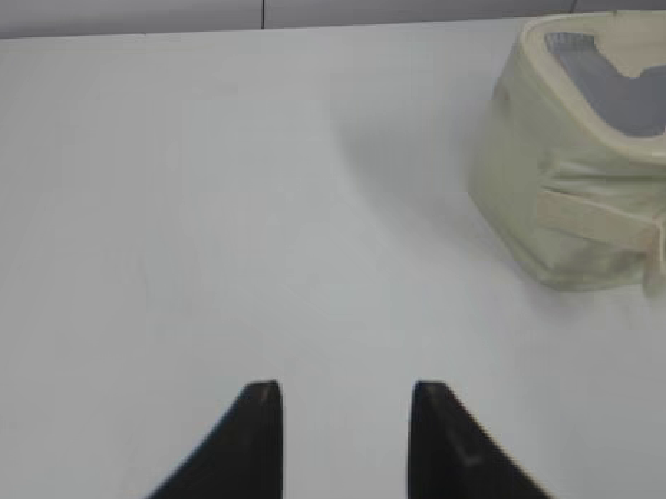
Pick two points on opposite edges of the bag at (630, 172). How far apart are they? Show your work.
True span ≈ 18.4 cm
Edge pixels: (630, 12), (630, 284)
Span in pixels = 284 - 12 = 272 px
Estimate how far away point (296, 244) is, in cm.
50.5
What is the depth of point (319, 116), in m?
0.608
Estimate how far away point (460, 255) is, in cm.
51.2
